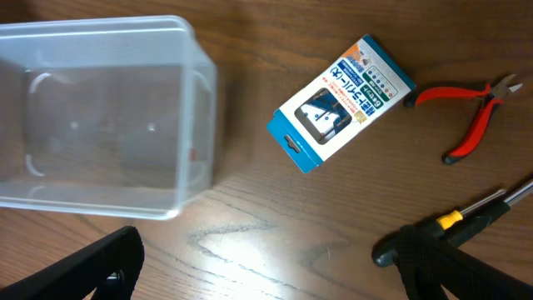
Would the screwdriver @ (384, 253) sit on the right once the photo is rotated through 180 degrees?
no
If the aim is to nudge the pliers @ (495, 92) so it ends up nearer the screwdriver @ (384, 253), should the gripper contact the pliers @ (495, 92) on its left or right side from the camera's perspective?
right
